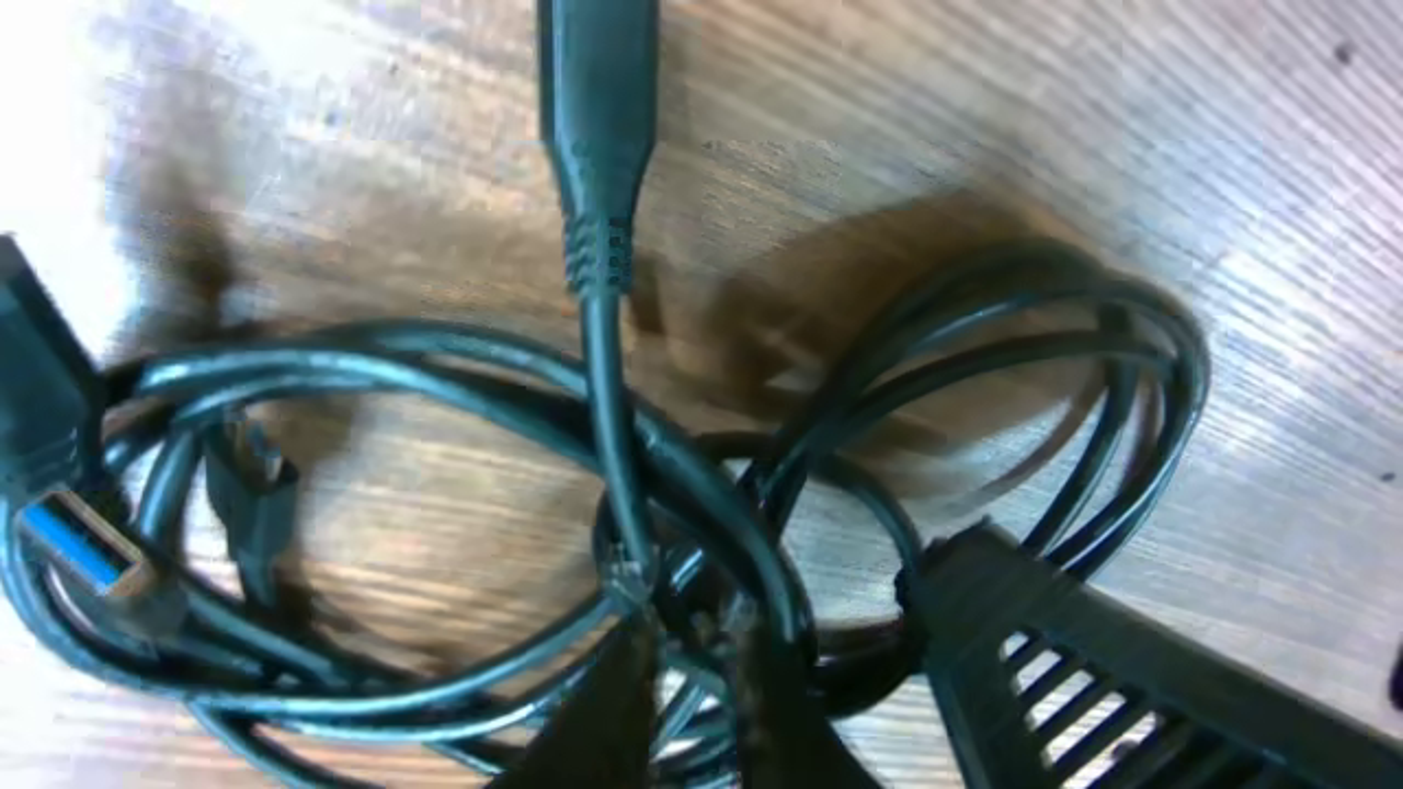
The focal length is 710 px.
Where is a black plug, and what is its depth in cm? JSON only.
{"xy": [597, 31], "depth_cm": 8.6}
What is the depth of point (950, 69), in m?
0.115
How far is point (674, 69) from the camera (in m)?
0.106
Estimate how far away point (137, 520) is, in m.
0.119
